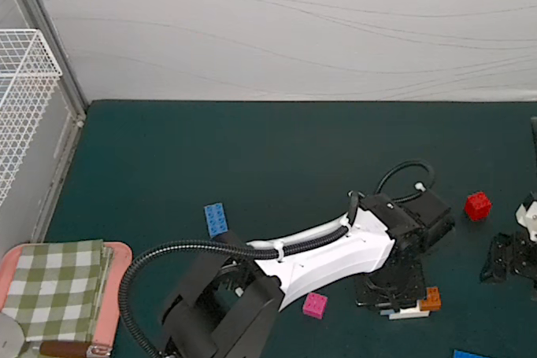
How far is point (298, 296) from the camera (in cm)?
56.3
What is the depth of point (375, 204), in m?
0.69
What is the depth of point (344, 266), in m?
0.62
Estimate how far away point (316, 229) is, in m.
0.61
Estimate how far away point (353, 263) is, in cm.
62.5
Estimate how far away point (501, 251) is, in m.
0.79
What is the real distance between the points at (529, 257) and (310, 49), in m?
0.61
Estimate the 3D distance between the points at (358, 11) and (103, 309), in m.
0.70
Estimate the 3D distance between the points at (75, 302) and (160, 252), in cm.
54.5
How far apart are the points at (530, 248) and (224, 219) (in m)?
0.53
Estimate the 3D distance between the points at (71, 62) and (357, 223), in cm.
81.3
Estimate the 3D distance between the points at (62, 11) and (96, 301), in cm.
54.5
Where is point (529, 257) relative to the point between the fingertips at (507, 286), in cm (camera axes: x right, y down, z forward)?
0.3, -5.8, -8.6
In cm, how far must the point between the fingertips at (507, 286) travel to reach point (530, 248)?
10.5
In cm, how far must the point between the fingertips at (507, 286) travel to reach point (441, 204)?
19.9
